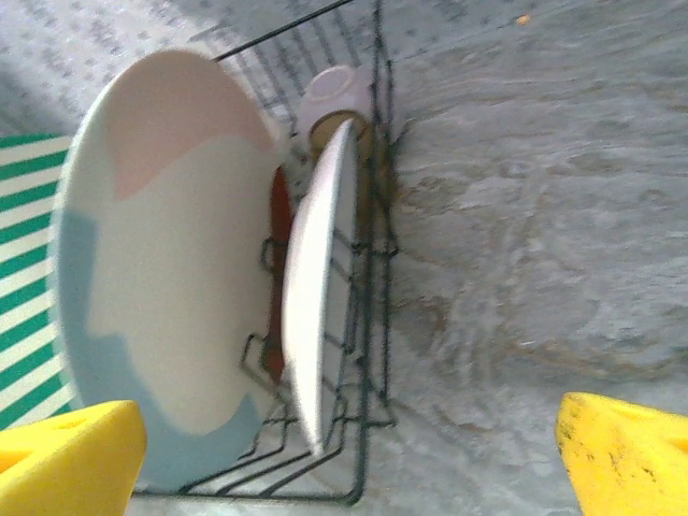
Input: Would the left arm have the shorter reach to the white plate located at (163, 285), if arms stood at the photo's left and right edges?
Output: Yes
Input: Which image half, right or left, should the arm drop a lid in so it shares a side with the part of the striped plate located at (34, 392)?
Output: Left
